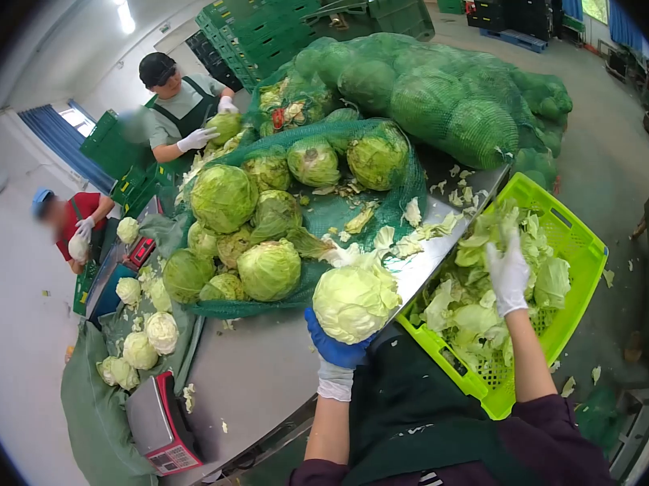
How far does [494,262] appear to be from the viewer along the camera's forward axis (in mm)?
362

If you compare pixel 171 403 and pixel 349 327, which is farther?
pixel 171 403

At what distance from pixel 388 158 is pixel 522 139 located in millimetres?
443

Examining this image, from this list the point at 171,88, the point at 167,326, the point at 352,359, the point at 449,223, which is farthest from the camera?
the point at 171,88

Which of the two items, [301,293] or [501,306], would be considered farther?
[301,293]

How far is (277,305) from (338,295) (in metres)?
0.219

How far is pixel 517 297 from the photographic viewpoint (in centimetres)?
31.7

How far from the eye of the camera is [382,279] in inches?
15.86

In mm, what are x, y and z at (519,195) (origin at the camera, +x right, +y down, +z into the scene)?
(601, -156, 588)

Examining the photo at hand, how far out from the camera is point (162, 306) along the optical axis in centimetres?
69.3

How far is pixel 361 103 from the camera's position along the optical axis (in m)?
0.638

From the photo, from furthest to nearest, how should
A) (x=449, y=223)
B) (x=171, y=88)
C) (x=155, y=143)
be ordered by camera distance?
(x=155, y=143)
(x=171, y=88)
(x=449, y=223)

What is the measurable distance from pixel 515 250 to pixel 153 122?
5.112ft

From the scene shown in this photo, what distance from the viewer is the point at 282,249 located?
1.819 feet

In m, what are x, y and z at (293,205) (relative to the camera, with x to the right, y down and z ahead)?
(-0.080, -0.097, 0.640)

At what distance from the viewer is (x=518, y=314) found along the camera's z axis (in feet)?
0.982

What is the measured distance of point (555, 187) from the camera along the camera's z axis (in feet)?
2.961

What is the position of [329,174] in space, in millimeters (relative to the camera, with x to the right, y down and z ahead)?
(13, -188, 665)

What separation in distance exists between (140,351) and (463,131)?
1.078 metres

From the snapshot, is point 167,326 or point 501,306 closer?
point 501,306

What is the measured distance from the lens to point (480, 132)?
1.172 ft

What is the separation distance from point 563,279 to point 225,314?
32.97 inches

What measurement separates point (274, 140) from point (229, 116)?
56.5 cm
